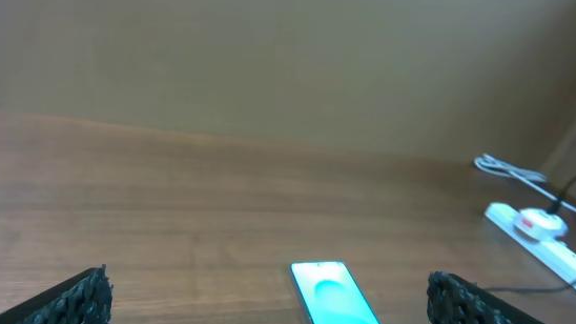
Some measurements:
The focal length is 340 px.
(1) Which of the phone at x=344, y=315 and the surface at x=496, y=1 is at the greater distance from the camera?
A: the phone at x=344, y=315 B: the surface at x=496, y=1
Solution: B
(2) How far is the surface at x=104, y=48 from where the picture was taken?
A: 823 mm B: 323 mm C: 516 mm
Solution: C
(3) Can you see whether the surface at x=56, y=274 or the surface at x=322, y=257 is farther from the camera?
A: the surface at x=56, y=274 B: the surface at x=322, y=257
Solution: B
